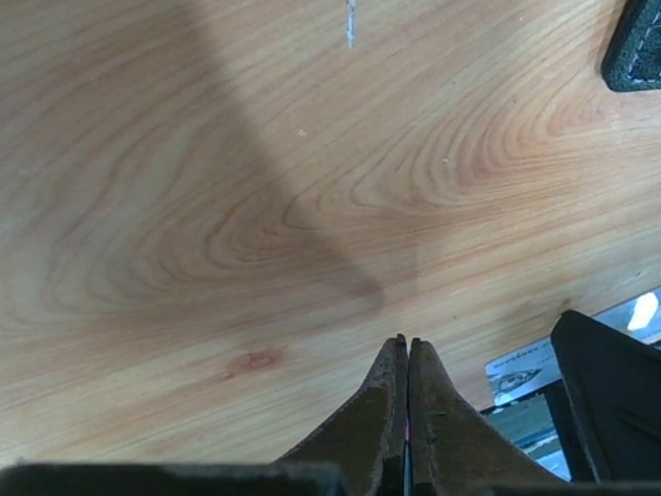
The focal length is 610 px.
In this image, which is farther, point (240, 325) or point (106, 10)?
point (240, 325)

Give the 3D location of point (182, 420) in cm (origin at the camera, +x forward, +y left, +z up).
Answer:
(17.6, 4.1, -4.8)

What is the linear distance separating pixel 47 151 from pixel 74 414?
8.5 centimetres

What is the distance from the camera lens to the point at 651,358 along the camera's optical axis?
6.95 inches

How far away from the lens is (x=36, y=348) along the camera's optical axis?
0.129 metres

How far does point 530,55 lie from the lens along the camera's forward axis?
10.3 cm

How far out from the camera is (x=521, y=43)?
0.100 metres

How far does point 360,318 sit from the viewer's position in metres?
0.159

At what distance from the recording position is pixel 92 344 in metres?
0.134

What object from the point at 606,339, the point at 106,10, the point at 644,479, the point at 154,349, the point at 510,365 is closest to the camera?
the point at 106,10

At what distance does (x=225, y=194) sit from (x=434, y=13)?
46 millimetres

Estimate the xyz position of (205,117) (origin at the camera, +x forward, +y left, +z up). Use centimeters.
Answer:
(9.6, 1.8, 1.9)

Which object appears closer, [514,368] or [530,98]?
[530,98]

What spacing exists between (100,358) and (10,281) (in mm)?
33

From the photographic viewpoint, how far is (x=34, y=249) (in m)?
0.108

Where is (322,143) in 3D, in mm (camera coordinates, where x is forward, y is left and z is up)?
(106, 1, 18)

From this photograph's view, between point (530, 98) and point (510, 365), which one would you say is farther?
point (510, 365)

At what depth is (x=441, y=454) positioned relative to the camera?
0.077m

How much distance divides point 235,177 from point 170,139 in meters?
0.014

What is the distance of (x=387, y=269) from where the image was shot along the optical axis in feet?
0.472

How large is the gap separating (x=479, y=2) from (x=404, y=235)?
55 mm

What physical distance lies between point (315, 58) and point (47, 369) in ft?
0.296

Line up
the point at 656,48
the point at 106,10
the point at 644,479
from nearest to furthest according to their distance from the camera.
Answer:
the point at 106,10 < the point at 656,48 < the point at 644,479
